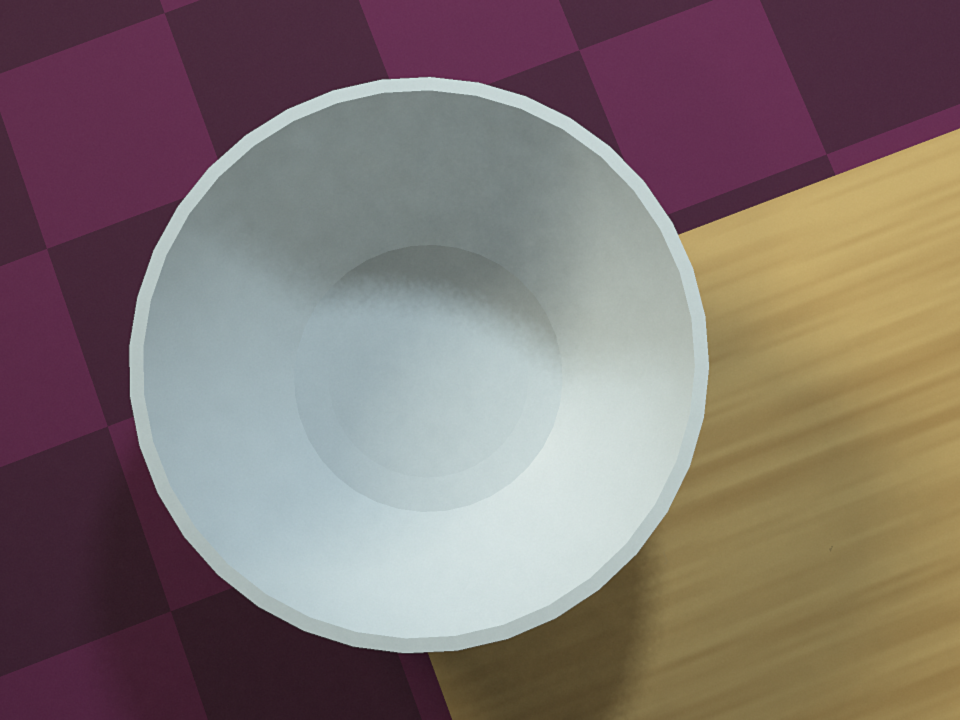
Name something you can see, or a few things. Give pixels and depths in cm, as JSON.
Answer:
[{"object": "bowl", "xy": [418, 365], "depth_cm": 29.9}]

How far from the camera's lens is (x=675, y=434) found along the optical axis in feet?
0.856

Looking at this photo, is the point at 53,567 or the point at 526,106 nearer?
the point at 526,106

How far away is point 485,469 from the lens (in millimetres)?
295

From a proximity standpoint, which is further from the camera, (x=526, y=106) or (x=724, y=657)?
(x=724, y=657)

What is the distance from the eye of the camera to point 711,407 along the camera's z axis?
0.985 ft

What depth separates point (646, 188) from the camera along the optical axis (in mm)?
264

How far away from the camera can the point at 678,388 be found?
0.265 meters

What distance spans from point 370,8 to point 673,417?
0.135 metres

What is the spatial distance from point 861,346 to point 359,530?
0.131m

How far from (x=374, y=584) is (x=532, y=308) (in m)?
0.077

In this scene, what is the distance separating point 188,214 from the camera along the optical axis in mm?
264

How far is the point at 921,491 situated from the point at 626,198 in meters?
0.105

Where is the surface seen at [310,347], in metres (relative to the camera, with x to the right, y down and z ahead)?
(-0.042, -0.003, 0.299)

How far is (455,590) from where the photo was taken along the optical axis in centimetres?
27.2

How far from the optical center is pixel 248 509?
10.84 inches

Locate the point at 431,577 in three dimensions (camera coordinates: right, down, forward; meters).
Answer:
(-0.011, 0.050, 0.277)

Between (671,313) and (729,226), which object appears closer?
(671,313)
